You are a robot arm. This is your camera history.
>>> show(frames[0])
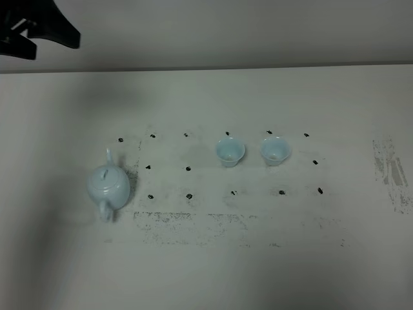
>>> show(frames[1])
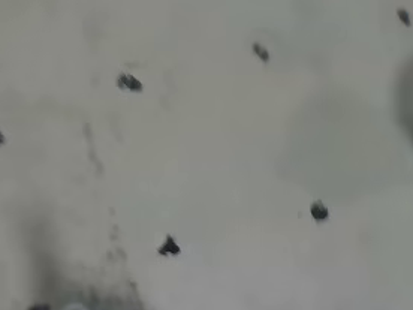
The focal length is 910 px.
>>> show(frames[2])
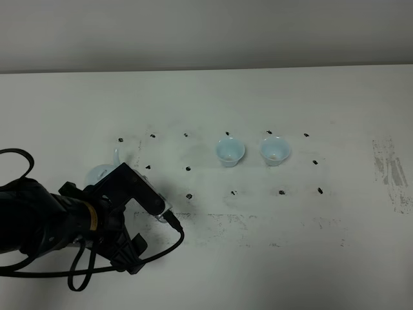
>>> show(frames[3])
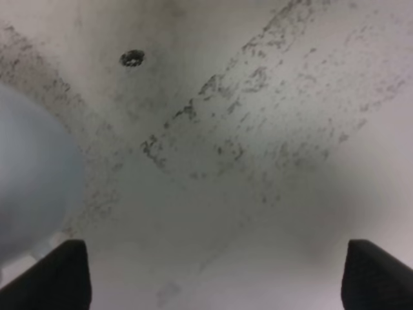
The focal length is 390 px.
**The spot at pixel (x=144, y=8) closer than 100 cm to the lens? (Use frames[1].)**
Yes

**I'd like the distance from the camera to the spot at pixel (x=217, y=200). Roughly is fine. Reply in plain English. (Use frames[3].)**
Its depth is about 17 cm.

